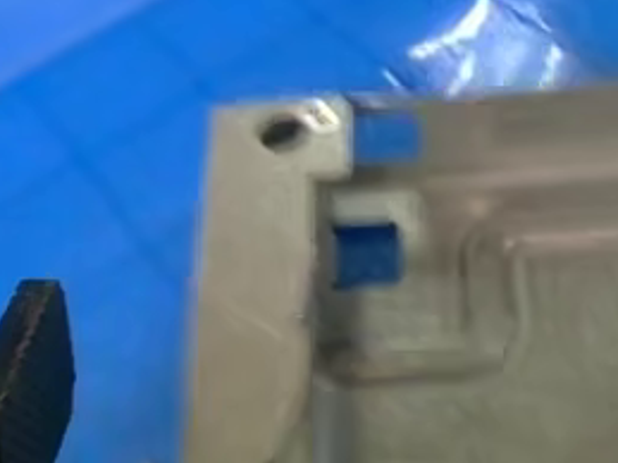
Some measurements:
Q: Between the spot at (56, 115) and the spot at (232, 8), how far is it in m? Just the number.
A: 0.078
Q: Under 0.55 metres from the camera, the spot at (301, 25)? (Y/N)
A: Y.
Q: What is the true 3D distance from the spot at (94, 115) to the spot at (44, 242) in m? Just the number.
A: 0.058
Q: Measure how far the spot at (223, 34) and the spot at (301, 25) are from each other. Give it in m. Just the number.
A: 0.029
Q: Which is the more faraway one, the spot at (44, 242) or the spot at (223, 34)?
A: spot at (223, 34)
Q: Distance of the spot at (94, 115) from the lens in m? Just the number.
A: 0.369
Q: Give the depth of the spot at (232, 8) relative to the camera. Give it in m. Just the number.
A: 0.394
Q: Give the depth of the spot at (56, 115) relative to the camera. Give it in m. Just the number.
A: 0.373
